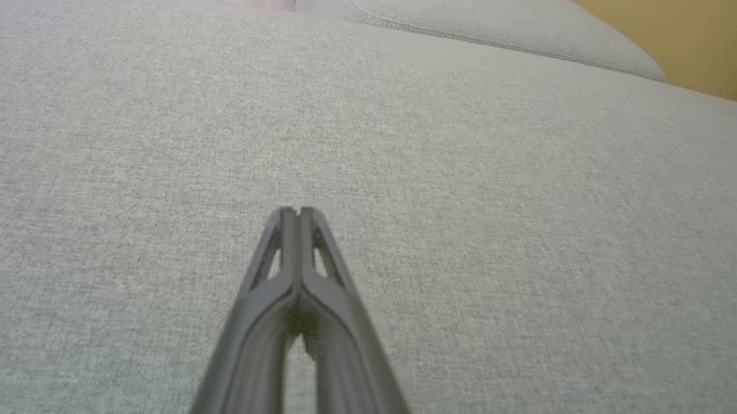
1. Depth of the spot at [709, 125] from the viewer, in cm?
41.3 centimeters.
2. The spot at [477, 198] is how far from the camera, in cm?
23.2 centimeters.
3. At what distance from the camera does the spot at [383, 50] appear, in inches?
14.1 inches.
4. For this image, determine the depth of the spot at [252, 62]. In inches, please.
10.9 inches.
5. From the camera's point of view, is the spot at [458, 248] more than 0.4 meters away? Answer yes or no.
No.
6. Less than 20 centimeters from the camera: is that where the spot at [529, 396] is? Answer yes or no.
Yes.
